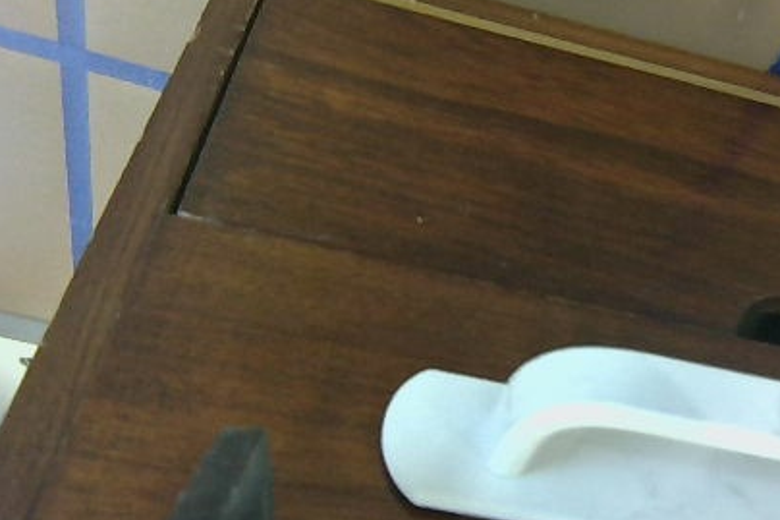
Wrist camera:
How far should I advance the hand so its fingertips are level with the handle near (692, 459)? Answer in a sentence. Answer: The approach-axis offset between the TCP and the handle near (692, 459) is 0.026 m.
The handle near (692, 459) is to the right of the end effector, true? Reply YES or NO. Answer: YES
